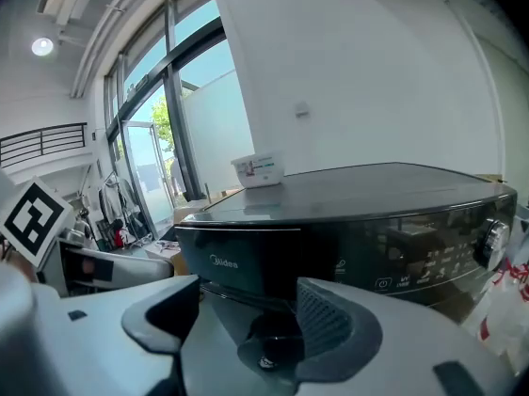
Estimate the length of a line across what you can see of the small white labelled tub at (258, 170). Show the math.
Physical size ~ 14.0 cm
Opposite edges: (236, 174), (283, 166)
Apparent size = sqrt((283 - 236)**2 + (174 - 166)**2) = 48 px
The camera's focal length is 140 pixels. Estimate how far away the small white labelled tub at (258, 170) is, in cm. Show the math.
Depth = focal length * physical size / apparent size = 140 * 14.0 / 48 = 40.8 cm
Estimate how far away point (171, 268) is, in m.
0.12
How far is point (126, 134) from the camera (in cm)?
199.7
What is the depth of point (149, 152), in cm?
244.7
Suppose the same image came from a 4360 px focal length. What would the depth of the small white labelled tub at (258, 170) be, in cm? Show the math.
Depth = focal length * physical size / apparent size = 4360 * 14.0 / 48 = 1271.7 cm
